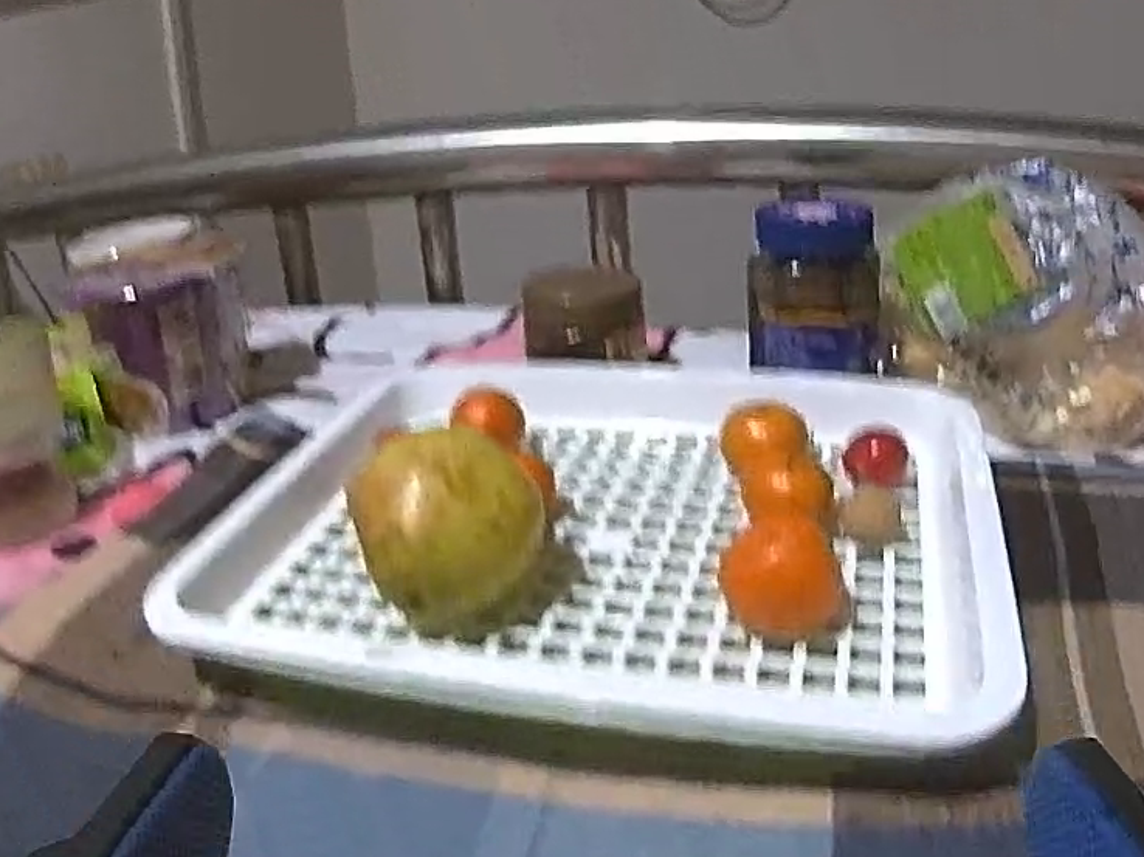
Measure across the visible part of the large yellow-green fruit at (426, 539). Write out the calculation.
Actual size: about 7.1 cm
Edges: (362, 561), (546, 499)
Size in pixels = sqrt((546 - 362)^2 + (561 - 499)^2) = 194 px
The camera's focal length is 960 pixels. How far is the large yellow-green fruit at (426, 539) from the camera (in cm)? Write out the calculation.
Depth = focal length * actual size / size in pixels = 960 * 7.1 / 194 = 35.1 cm
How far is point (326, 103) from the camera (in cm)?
171.4
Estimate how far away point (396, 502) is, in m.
0.326
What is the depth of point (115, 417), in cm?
54.7
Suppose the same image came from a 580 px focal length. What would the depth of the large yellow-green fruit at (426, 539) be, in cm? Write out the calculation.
Depth = focal length * actual size / size in pixels = 580 * 7.1 / 194 = 21.2 cm
